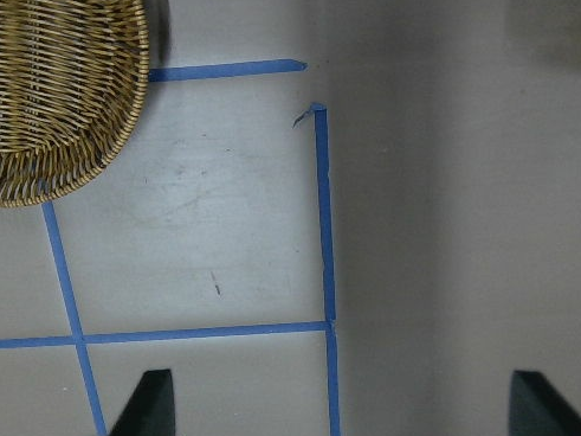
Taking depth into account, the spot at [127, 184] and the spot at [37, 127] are 8 cm apart.
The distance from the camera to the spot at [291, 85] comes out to 43 cm.
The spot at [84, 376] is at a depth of 55 cm.
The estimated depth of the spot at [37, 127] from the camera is 44 cm.
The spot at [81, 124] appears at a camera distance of 44 cm.
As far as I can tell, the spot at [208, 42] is 42 cm from the camera.
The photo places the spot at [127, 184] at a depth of 47 cm.
